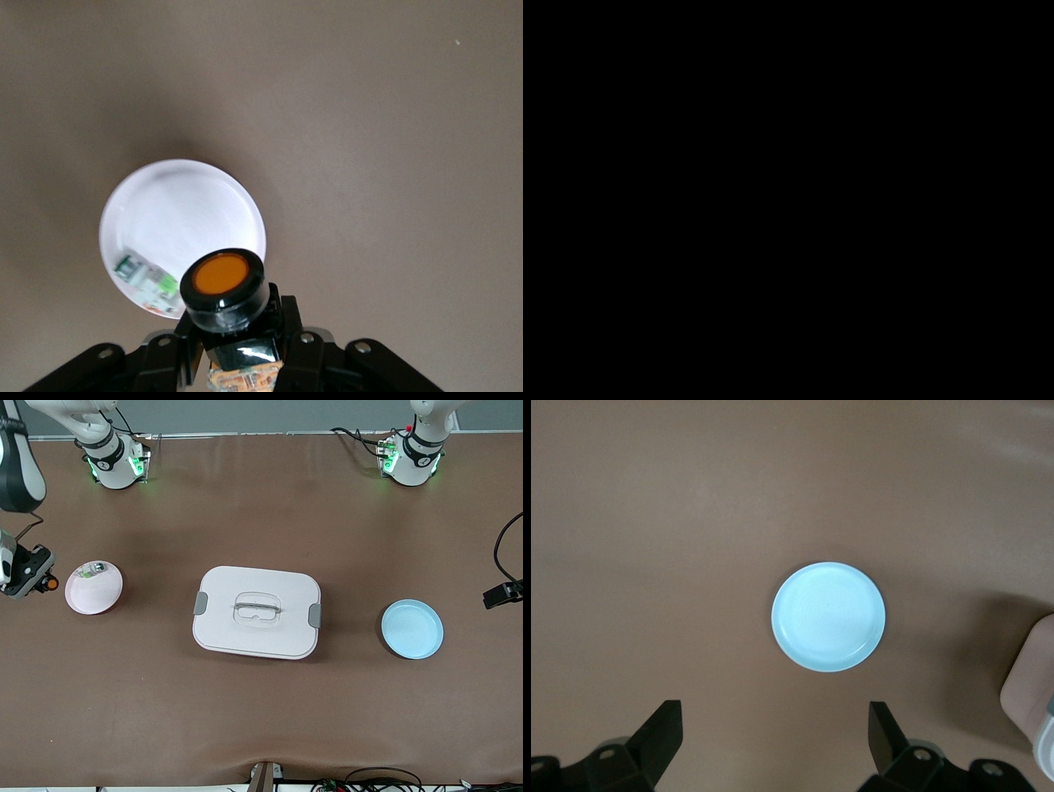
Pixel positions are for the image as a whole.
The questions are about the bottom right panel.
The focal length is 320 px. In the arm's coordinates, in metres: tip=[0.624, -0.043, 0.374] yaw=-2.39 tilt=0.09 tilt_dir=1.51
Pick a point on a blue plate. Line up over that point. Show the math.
Blue plate: pixel (829, 617)
Spot straight below the gripper: (803, 603)
Offset right in the picture ~ 0.043 m
Offset up in the picture ~ -0.025 m
Picture right, in the arm's axes = (cos(yaw), sin(yaw)) = (cos(-2.39), sin(-2.39)) = (-0.731, -0.683)
Picture up, in the arm's axes = (-sin(yaw), cos(yaw)) = (0.683, -0.731)
Move = offset right * picture right + offset up * picture up = 0.043 * (-0.731, -0.683) + (-0.025) * (0.683, -0.731) = (-0.049, -0.011) m
Goal = tip + move = (0.624, -0.043) + (-0.049, -0.011) = (0.575, -0.054) m
Length of the move = sqrt((-0.049)**2 + (-0.011)**2) = 0.050 m
Lined up already (within 0.02 m)? 0.050 >= 0.02, so no
